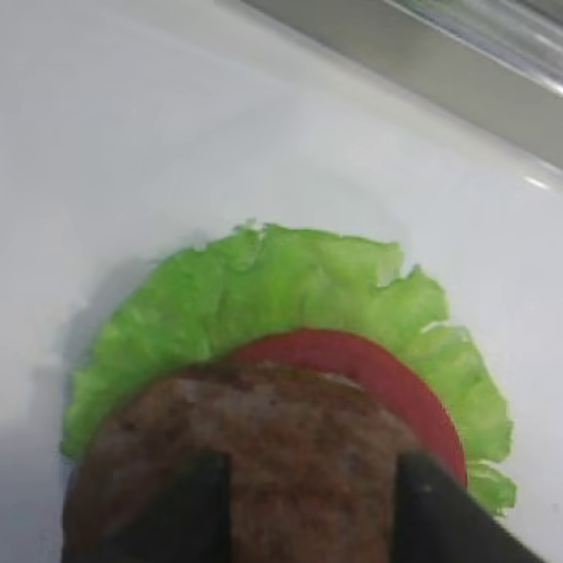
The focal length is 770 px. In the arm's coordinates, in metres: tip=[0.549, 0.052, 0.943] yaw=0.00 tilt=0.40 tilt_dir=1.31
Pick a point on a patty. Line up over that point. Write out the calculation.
Patty: at (312, 444)
Where the gripper would land: (304, 491)
Offset right in the picture ≈ 0.001 m
Offset up in the picture ≈ 0.008 m
Picture right, in the arm's axes = (cos(yaw), sin(yaw)) = (cos(0.00), sin(0.00)) = (1.000, 0.000)
Picture up, in the arm's axes = (-sin(yaw), cos(yaw)) = (0.000, 1.000)
Move = offset right × picture right + offset up × picture up = 0.001 × (1.000, 0.000) + 0.008 × (0.000, 1.000) = (0.001, 0.008) m
Goal = tip + move = (0.549, 0.052) + (0.001, 0.008) = (0.550, 0.060) m
Length of the move = √(0.001² + 0.008²) = 0.008 m
Lined up to begin with (within 0.02 m)? 0.008 < 0.02, so yes
